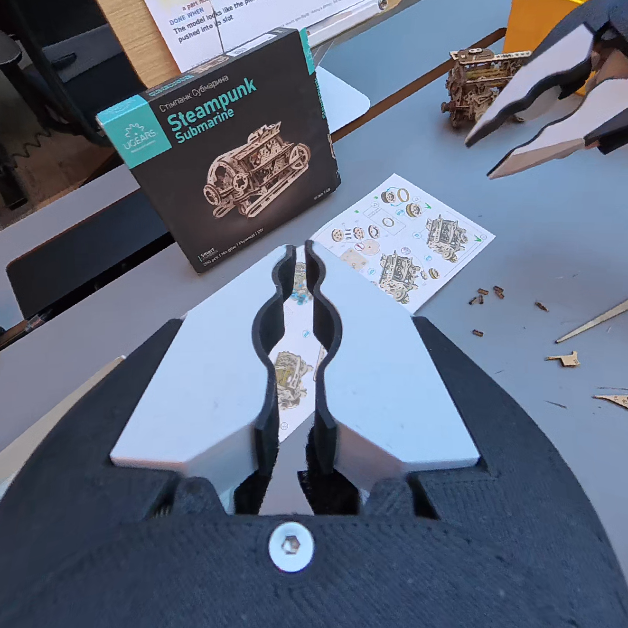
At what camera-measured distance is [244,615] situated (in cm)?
4.8

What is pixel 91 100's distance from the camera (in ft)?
3.396

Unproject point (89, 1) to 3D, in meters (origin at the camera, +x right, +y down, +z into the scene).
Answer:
(-0.575, -0.803, 0.884)

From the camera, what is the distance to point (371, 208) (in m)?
0.440

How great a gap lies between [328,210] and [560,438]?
313mm

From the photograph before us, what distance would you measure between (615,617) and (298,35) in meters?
0.395

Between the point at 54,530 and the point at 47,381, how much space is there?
1.311 feet

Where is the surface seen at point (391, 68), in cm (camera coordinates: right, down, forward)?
(11.9, -38.5, 56.0)

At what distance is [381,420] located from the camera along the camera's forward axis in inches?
2.89

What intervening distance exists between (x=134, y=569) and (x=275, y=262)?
84 millimetres

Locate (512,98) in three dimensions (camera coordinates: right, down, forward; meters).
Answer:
(0.152, -0.169, 0.284)

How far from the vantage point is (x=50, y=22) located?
86.4cm

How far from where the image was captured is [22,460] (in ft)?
1.128

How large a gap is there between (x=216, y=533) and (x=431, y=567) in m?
0.028

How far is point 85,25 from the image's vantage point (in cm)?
92.6

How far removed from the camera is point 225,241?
0.405 meters

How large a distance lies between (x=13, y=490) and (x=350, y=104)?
1.893ft

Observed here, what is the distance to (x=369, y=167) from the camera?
47.1cm
